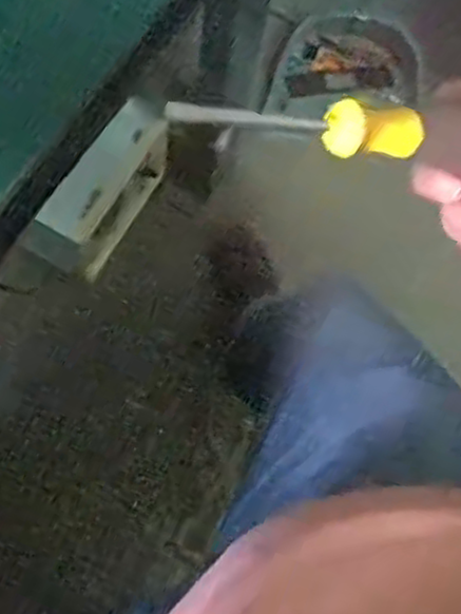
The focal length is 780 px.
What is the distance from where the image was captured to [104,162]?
1163mm

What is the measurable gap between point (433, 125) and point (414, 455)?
0.298 meters

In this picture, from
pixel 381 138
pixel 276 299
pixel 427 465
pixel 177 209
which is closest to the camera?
pixel 381 138

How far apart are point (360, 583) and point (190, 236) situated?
53.8cm

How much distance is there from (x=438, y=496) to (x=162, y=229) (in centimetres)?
46.4

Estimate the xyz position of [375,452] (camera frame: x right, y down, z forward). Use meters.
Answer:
(0.109, 0.110, 0.614)

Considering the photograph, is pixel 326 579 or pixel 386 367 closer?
pixel 326 579

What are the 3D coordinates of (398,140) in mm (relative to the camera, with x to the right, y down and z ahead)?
(75, -75, 354)

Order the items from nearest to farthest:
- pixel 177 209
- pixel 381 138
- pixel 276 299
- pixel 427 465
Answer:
pixel 381 138 → pixel 427 465 → pixel 276 299 → pixel 177 209

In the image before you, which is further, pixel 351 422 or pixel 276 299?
pixel 276 299

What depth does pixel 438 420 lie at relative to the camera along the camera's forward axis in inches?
24.64

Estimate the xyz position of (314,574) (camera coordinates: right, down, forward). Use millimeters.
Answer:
(39, 124, 377)

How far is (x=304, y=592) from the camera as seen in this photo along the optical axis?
0.369 m

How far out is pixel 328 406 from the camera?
642 millimetres

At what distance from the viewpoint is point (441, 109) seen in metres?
0.390

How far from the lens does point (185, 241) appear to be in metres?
0.851

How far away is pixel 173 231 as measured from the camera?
84.2 centimetres

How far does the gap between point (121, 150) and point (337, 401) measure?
0.649 m

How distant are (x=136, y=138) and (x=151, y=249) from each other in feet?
1.123

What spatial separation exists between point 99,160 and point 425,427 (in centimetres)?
71.2

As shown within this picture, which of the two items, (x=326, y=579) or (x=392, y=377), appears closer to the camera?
(x=326, y=579)

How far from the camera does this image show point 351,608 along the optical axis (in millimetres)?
348

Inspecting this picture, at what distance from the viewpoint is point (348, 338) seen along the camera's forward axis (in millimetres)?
674
